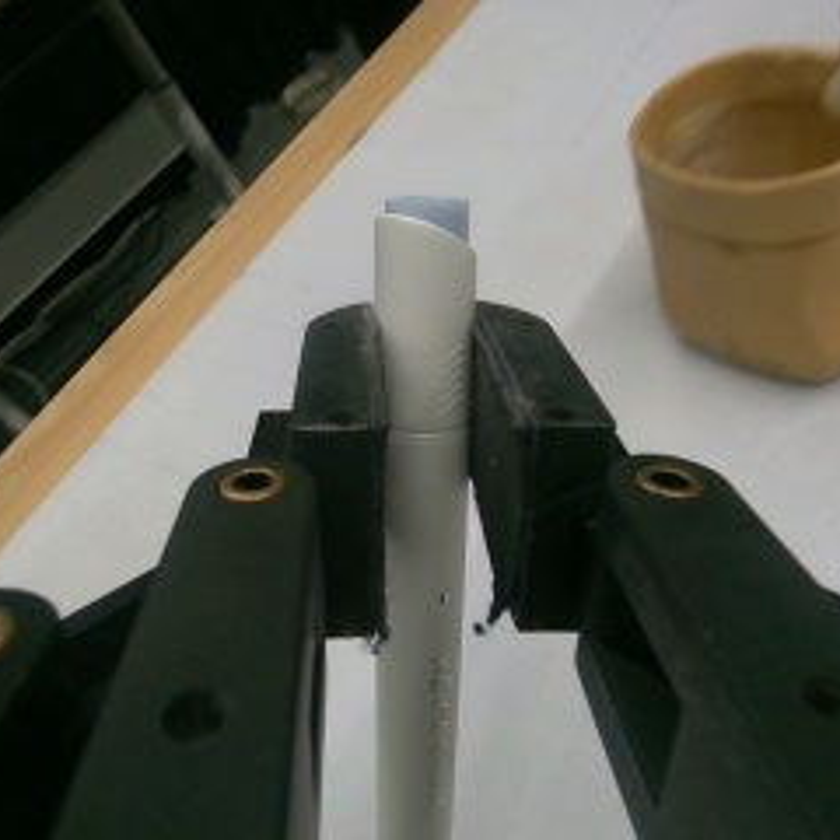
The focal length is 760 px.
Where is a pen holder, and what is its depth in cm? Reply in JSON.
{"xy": [785, 190], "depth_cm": 19.7}
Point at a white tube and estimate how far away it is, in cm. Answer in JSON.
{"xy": [425, 257], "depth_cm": 9.2}
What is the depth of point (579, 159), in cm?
37.3
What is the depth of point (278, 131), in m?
2.224
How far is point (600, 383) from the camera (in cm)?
28.2
